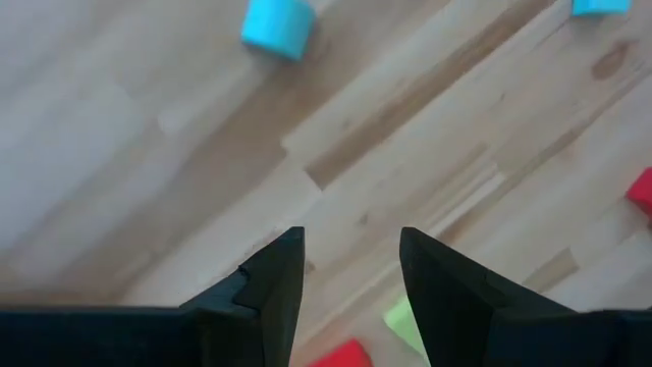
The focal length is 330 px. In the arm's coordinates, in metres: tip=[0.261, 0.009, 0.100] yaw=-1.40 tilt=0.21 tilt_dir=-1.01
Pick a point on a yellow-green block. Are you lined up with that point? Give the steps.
Yellow-green block: at (399, 316)
Spot straight below the gripper: (309, 169)
Error right in the picture ≈ 0.067 m
Error up in the picture ≈ -0.118 m
Picture right, in the arm's axes = (cos(yaw), sin(yaw)) = (cos(-1.40), sin(-1.40)) = (0.170, -0.985)
Picture up, in the arm's axes = (-sin(yaw), cos(yaw)) = (0.985, 0.170)
Move = error right × picture right + error up × picture up = 0.067 × (0.170, -0.985) + (-0.118) × (0.985, 0.170) = (-0.105, -0.086) m
Goal = tip + move = (0.261, 0.009) + (-0.105, -0.086) = (0.156, -0.077) m
Distance to move = √((-0.105)² + (-0.086)²) = 0.136 m
Lined up (within 0.02 m)? 0.136 ≥ 0.02, so no
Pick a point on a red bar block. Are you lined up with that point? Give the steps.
Red bar block: at (349, 351)
Spot straight below the gripper: (309, 169)
Error right in the picture ≈ 0.028 m
Error up in the picture ≈ -0.144 m
Picture right, in the arm's axes = (cos(yaw), sin(yaw)) = (cos(-1.40), sin(-1.40)) = (0.170, -0.985)
Picture up, in the arm's axes = (-sin(yaw), cos(yaw)) = (0.985, 0.170)
Move = error right × picture right + error up × picture up = 0.028 × (0.170, -0.985) + (-0.144) × (0.985, 0.170) = (-0.137, -0.052) m
Goal = tip + move = (0.261, 0.009) + (-0.137, -0.052) = (0.124, -0.043) m
Distance to move = √((-0.137)² + (-0.052)²) = 0.147 m
Lined up (within 0.02 m)? 0.147 ≥ 0.02, so no
